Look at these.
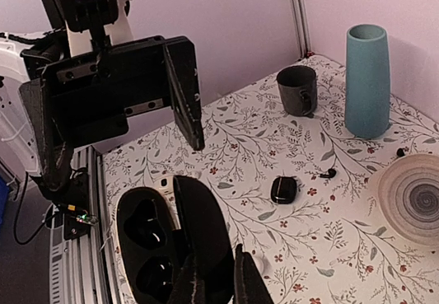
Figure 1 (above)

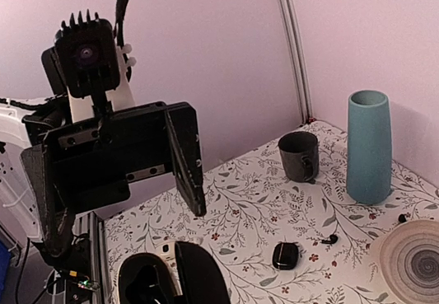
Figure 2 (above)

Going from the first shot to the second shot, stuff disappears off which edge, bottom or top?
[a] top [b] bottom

[b] bottom

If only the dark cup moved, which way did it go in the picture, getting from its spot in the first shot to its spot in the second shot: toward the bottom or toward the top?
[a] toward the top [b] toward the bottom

[b] toward the bottom

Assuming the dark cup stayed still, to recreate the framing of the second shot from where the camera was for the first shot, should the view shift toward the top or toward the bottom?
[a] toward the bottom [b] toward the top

[b] toward the top

